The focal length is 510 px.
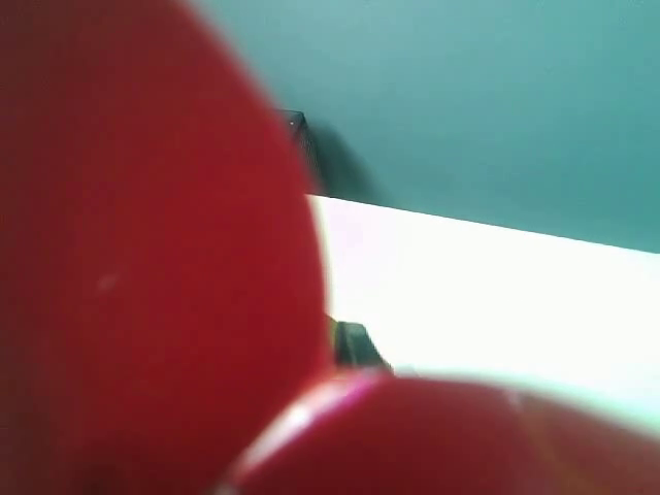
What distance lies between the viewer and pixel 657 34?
0.427 m

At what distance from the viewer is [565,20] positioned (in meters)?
0.456
